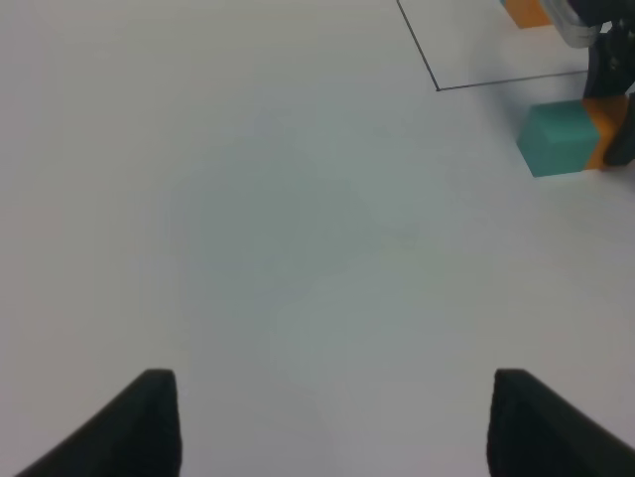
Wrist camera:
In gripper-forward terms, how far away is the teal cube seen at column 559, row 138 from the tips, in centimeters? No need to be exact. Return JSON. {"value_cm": 35}
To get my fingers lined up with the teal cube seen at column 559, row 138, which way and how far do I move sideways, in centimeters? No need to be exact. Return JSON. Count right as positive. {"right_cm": 18}
